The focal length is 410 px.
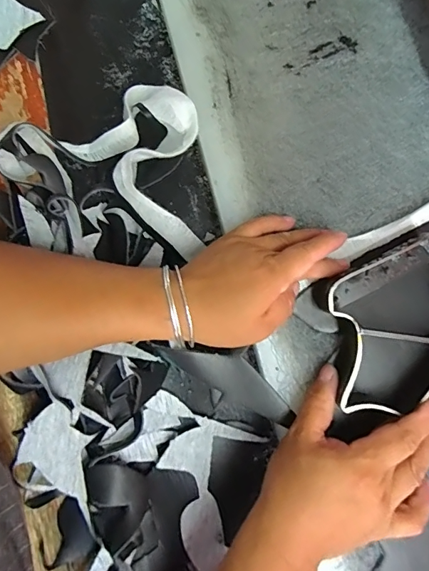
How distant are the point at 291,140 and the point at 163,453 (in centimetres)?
29.8

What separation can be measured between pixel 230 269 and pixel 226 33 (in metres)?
0.242

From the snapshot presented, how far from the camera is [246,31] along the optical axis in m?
0.369

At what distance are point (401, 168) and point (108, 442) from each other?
1.150 ft

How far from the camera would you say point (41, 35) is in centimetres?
37.1

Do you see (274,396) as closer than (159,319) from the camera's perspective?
No

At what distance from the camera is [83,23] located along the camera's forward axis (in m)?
0.395

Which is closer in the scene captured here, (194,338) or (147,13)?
(194,338)

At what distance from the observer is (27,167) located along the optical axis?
36.9cm

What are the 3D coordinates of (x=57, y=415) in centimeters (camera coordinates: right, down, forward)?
(-12.4, 9.8, 34.8)

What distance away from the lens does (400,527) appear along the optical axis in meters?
0.341

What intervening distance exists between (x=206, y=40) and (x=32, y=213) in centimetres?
23.3

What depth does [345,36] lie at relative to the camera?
1.209 feet

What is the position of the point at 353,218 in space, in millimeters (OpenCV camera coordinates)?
(125, -63, 370)

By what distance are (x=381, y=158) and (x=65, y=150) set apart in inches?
11.79

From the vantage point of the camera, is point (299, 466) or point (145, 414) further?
point (145, 414)

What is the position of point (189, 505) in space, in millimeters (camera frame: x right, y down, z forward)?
(-22, 180, 389)

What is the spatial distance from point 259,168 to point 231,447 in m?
0.250

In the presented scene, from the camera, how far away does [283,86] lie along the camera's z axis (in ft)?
1.212

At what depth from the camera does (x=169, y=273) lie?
1.079 feet

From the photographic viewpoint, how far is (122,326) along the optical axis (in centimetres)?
31.0
